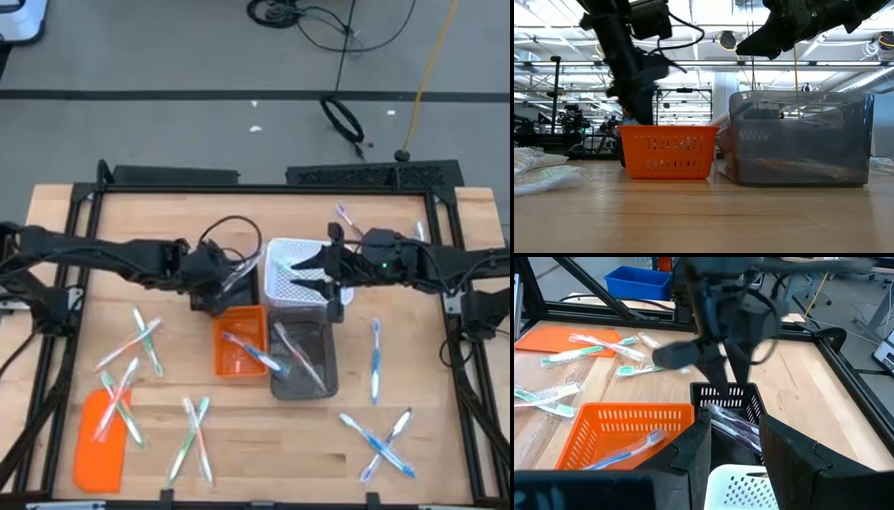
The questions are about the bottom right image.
To be level with the white bin at [740, 485], the gripper must still advance 89 mm.
To aim the arm at the white bin at [740, 485], jog it 19 mm right and 127 mm down.
